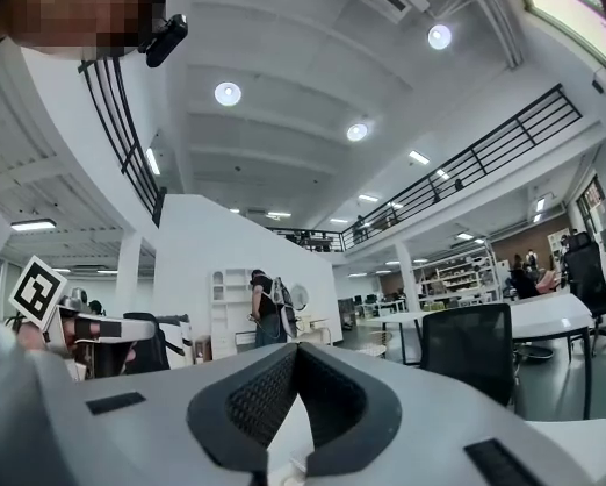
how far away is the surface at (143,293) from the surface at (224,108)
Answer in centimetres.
Best guess: 578.6 cm.

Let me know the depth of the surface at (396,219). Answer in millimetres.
I'd estimate 4776 mm.

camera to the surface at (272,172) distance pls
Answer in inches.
263.9 in.

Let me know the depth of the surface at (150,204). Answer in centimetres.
Its depth is about 292.0 cm.

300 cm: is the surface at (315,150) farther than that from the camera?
yep

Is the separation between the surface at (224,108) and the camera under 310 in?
yep

